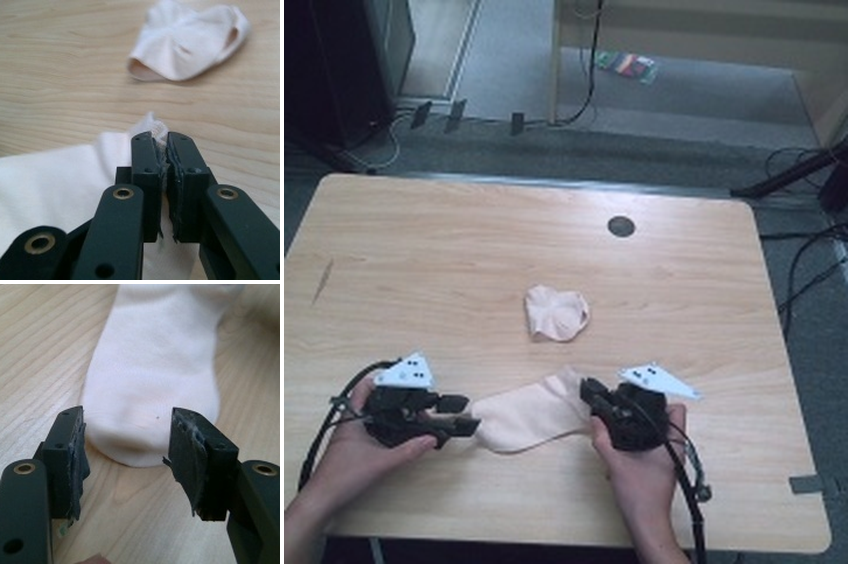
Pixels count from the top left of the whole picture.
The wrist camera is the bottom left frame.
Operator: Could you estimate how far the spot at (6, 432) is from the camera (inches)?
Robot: ~4.4 in
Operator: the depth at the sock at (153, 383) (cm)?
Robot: ~15.4 cm
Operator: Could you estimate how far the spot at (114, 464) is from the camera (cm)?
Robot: ~12.6 cm
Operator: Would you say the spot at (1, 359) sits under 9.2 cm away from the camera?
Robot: No
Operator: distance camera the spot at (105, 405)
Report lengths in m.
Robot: ~0.134 m
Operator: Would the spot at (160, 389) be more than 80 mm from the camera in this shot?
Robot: Yes
